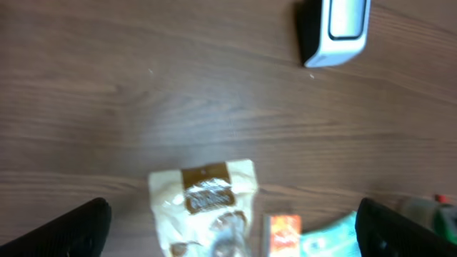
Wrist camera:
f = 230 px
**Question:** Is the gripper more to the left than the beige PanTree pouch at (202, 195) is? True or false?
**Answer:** False

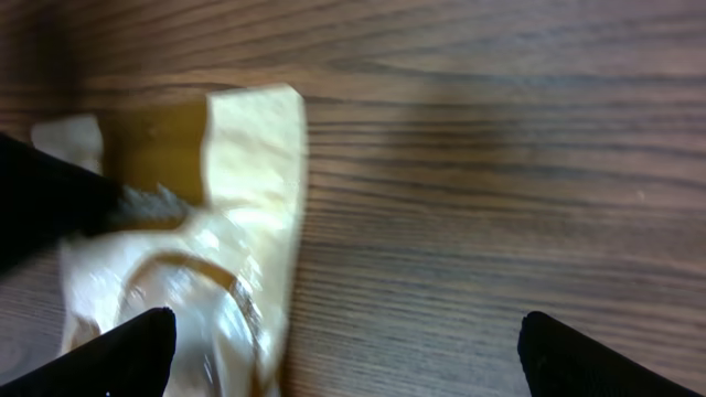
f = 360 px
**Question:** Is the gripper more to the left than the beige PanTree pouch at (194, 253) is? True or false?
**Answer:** False

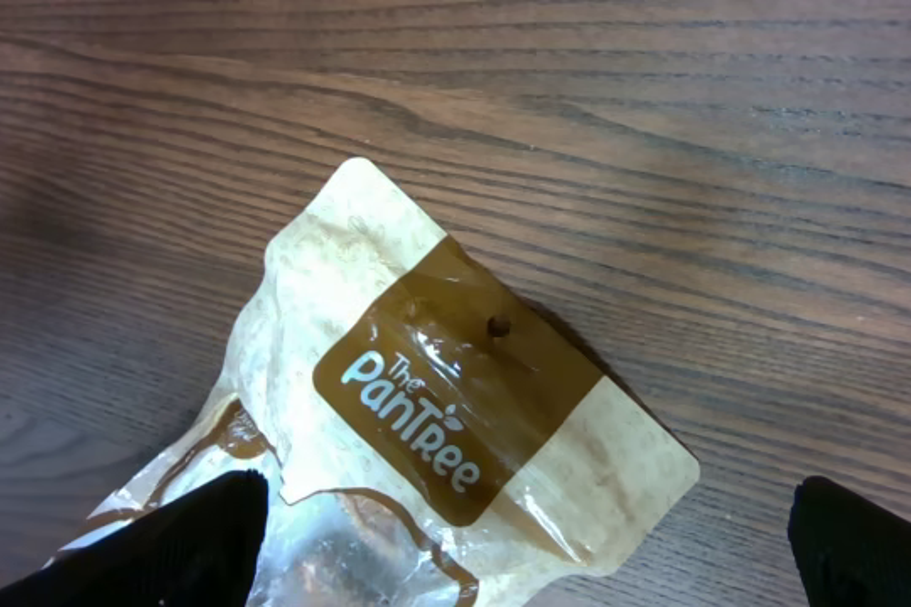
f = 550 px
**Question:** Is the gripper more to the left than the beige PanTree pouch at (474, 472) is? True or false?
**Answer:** False

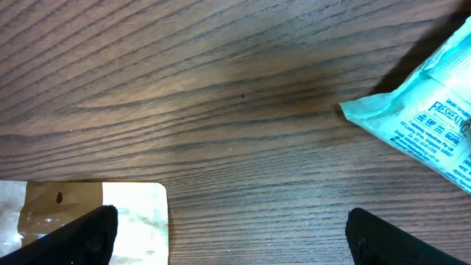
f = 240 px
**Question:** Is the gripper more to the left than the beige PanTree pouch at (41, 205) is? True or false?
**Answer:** False

